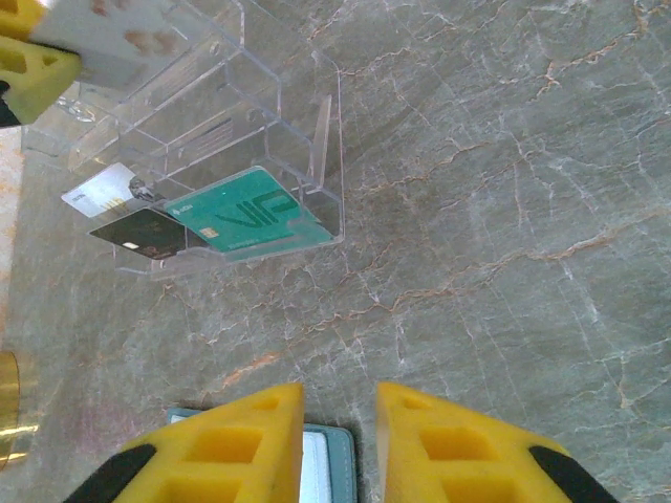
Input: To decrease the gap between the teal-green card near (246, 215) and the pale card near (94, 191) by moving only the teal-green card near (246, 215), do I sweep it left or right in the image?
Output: Left.
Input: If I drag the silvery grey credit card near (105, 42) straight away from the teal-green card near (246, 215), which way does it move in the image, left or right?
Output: Left.
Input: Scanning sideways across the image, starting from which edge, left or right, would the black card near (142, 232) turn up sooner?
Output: Left.
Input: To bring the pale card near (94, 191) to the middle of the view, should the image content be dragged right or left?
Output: Right.
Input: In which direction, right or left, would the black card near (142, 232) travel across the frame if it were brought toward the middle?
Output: Right.
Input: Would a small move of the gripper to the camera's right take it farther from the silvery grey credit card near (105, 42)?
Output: Yes.
